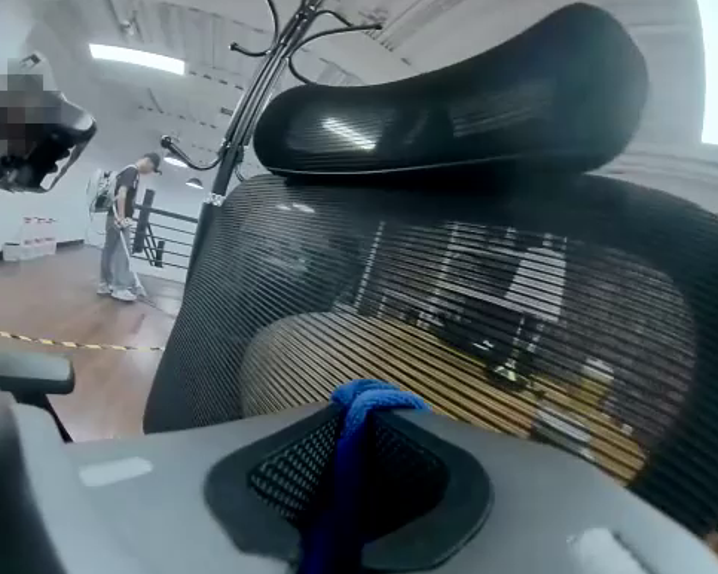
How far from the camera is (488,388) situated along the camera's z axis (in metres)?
0.102

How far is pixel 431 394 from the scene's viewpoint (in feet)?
0.384

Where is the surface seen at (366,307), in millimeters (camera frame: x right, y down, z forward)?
(5, 14, 161)

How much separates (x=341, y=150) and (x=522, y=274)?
0.191 metres

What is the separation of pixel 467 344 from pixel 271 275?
0.627 ft

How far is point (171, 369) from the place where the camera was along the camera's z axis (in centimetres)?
24.4

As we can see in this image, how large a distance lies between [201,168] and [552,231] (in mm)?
518

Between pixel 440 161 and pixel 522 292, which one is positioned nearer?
pixel 522 292

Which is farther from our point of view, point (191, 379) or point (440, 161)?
point (191, 379)

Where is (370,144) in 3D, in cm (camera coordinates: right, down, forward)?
(1.1, -12.6, 18.1)

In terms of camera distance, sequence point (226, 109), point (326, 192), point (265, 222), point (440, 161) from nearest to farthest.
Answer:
point (440, 161) → point (326, 192) → point (265, 222) → point (226, 109)

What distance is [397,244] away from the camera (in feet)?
0.519

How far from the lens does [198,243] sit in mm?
400

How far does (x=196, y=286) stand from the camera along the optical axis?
0.281m

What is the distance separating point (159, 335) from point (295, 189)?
2.022m

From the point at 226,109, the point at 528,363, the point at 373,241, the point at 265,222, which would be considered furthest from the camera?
the point at 226,109

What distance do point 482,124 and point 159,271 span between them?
4.135 meters

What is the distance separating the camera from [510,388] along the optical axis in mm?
96

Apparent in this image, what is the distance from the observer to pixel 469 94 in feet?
0.407

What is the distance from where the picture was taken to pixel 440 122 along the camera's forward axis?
0.457ft

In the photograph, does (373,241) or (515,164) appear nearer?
(515,164)

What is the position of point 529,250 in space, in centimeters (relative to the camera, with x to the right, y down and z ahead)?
(9.3, -2.0, 10.5)

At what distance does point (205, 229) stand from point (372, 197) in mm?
391
